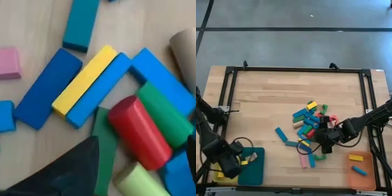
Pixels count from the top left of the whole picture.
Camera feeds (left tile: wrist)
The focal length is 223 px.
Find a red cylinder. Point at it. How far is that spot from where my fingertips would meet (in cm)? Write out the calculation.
Where the fingertips would meet: at (142, 150), depth ~ 10.9 cm
Red cylinder: at (140, 131), depth ~ 17.7 cm
Forward = object depth - fingertip depth = 17.7 - 10.9 = 6.8 cm
Right of the fingertips ~ 0.6 cm
Down from the fingertips ~ -0.3 cm
Distance = sqrt(forward**2 + right**2 + down**2) = sqrt(6.8**2 + 0.6**2 + (-0.3)**2) = 6.8 cm
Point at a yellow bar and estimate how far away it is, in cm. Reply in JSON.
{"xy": [84, 80], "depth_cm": 18.9}
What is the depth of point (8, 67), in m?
0.186
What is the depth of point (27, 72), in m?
0.202
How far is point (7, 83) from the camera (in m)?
0.196
